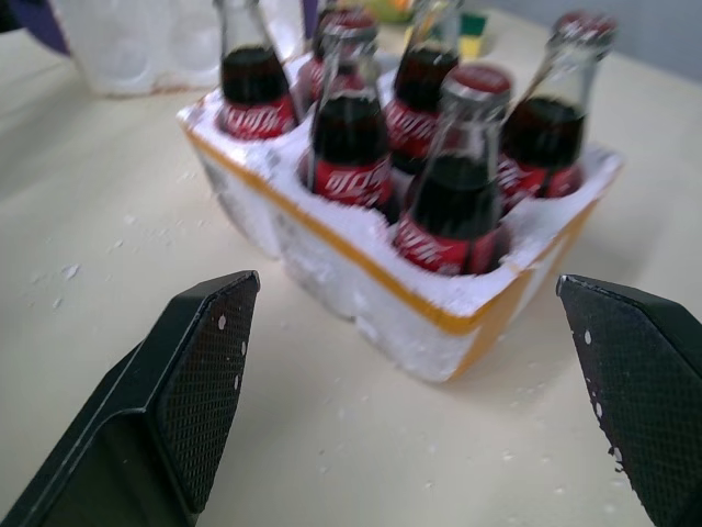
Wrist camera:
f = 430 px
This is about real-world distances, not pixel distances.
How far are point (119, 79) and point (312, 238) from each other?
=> 37 centimetres
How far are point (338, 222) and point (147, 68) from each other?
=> 39 centimetres
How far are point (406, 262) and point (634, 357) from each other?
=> 14 centimetres
